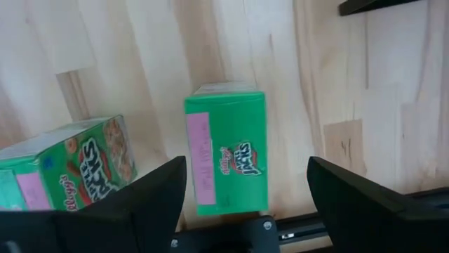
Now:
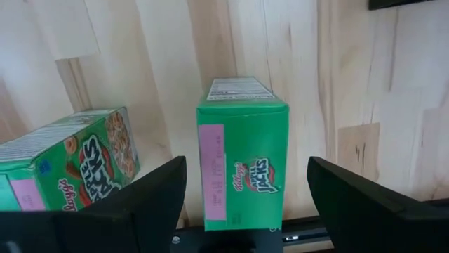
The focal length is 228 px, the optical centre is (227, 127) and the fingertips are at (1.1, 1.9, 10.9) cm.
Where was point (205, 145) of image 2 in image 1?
[192, 133]
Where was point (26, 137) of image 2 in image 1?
[29, 140]
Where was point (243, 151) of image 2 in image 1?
[228, 136]
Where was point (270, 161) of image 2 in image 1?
[252, 145]
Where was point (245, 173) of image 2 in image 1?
[230, 157]
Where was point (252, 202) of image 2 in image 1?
[238, 185]
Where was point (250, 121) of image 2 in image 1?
[232, 109]
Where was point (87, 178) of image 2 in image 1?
[86, 177]
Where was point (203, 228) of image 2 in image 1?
[199, 231]
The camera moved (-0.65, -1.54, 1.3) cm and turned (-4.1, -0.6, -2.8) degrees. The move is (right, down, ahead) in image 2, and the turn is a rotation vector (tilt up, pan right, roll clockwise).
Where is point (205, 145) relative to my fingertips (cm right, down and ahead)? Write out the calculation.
Same point in image 1: (192, 133)
Lens distortion: small
With the camera's turn undone = (192, 133) rotated by (4.1, 0.6, 2.8) degrees = (195, 115)
Parallax in y = 115 − 145 = -30 px
Pixels from centre = 115 − 127 = -12 px
Depth = (focal length × move down − pixels from centre × move ahead) / parallax = (228 × (-1.54) − (-12) × 1.3) / (-30) = (-351.12 − (-15.6)) / (-30) = -335.52 / (-30) = 11.2 cm
Right of the camera = (x − centre x) × depth / focal length = (205 − 227) × 11.2 / 228 = -1.1 cm
Down from the camera = (y − centre y) × depth / focal length = (145 − 127) × 11.2 / 228 = 0.9 cm
From the fingertips = (right, down, depth) − fingertips = (-1.1, 0.9, 11.2) − (1.1, 1.9, 10.9) = (-2.2, -1.0, 0.3) cm
Would the fingertips close on that exact spot? maybe
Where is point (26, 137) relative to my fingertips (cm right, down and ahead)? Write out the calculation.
Same point in image 1: (29, 140)
Lens distortion: small
With the camera's turn undone = (29, 140) rotated by (4.1, 0.6, 2.8) degrees = (33, 114)
Parallax in y = 114 − 137 = -23 px
Pixels from centre = 114 − 127 = -13 px
Depth = (focal length × move down − pixels from centre × move ahead) / parallax = (228 × (-1.54) − (-13) × 1.3) / (-23) = (-351.12 − (-16.9)) / (-23) = -334.22 / (-23) = 14.5 cm
Right of the camera ≈ -13.0 cm
Down from the camera ≈ 0.6 cm
From the fingertips = (right, down, depth) − fingertips = (-13.0, 0.6, 14.5) − (1.1, 1.9, 10.9) = (-14.1, -1.3, 3.6) cm
Would the fingertips close on that exact spot? no
